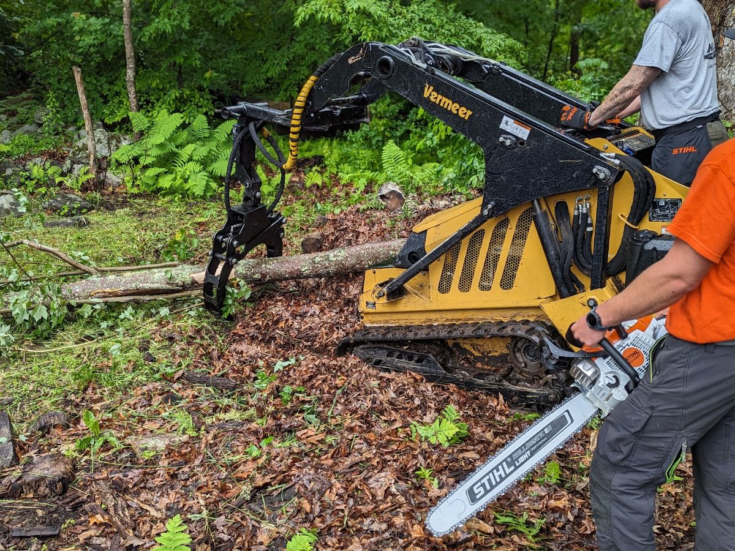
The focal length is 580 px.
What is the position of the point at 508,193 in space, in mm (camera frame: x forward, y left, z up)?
(4305, -1045, 608)

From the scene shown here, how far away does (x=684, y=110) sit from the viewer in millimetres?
4445

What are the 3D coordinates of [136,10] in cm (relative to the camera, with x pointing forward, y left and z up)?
(1045, 417, 479)

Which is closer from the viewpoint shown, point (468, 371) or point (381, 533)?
point (381, 533)

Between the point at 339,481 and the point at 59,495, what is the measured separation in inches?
74.2

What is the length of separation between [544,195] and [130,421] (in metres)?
3.65

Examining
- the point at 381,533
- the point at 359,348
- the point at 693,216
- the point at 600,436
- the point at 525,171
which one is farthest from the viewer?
the point at 359,348

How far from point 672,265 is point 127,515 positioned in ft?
11.3

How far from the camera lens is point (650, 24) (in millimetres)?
4457

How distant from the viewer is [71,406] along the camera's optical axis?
4832 millimetres

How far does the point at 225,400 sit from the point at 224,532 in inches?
56.1

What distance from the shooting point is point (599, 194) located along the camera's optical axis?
401cm

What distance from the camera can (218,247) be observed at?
5.76m

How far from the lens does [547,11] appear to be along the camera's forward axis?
11930mm

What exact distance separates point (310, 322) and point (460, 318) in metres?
1.75

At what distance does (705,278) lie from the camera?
2371 millimetres

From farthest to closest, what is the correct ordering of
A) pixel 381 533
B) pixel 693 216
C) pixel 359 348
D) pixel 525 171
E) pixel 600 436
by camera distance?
pixel 359 348 → pixel 525 171 → pixel 381 533 → pixel 600 436 → pixel 693 216

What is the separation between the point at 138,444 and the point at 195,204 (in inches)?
217

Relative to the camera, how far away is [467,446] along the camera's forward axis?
420cm

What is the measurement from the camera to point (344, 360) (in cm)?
525

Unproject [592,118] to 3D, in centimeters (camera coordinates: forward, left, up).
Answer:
(449, -175, 122)

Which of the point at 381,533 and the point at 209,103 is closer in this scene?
the point at 381,533
